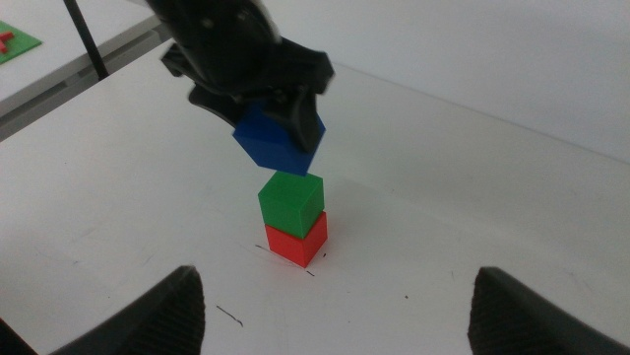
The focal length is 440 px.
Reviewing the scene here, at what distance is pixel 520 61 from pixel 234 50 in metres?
0.456

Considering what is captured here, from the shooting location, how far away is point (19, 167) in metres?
0.639

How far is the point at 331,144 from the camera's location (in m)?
0.649

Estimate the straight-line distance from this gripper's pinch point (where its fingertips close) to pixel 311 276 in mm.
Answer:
393

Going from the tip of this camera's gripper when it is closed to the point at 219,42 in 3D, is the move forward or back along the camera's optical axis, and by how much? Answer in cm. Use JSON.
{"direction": "forward", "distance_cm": 15.4}

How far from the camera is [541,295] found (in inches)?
18.76

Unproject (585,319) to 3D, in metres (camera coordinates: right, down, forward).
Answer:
(0.275, 0.145, 0.454)

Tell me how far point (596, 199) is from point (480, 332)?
0.547 metres

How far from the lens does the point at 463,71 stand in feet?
2.141

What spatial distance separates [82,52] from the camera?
0.804 meters

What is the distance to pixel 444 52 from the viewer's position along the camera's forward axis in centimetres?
65.0

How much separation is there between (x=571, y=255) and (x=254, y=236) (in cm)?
36.7

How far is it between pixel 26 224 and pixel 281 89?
0.451 m

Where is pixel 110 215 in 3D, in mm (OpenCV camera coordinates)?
(-261, 49, 572)

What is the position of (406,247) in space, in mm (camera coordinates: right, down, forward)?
(108, 83, 526)

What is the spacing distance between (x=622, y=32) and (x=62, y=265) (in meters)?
0.697

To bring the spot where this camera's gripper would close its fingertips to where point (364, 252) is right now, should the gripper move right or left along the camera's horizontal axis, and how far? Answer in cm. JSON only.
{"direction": "right", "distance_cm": 5.2}

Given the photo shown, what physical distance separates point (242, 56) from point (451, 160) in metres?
0.412

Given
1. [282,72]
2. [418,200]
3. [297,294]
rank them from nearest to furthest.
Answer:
1. [282,72]
2. [297,294]
3. [418,200]

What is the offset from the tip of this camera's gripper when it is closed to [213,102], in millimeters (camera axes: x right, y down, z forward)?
(-86, -90, 229)

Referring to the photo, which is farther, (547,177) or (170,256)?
(547,177)

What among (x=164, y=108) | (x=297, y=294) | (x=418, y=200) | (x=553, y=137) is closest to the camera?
(x=297, y=294)

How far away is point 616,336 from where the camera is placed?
43.9 centimetres

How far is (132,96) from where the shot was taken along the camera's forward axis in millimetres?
736

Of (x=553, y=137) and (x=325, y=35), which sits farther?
(x=325, y=35)

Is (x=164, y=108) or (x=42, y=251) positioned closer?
(x=42, y=251)

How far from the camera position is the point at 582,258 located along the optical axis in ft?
1.653
